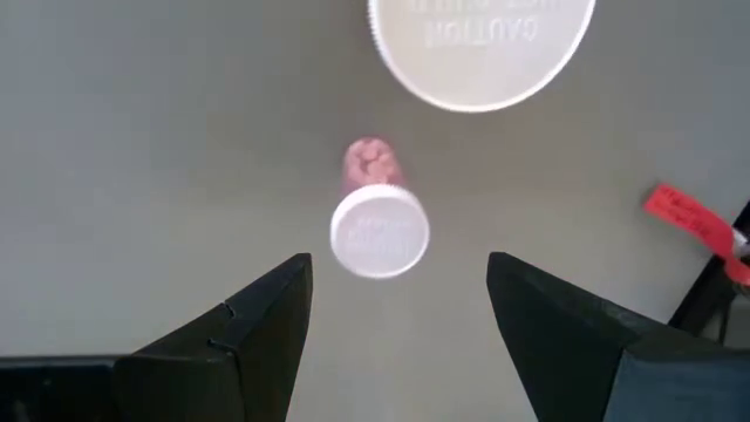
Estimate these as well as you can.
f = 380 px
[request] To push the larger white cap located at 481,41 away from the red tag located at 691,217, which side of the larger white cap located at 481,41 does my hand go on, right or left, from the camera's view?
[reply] Right
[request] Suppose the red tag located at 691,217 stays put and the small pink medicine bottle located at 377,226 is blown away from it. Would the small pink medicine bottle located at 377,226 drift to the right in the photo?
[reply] No
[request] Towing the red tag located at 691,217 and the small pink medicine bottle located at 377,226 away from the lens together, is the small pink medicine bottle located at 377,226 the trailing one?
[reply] Yes
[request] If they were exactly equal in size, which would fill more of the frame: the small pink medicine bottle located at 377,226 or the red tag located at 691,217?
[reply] The small pink medicine bottle
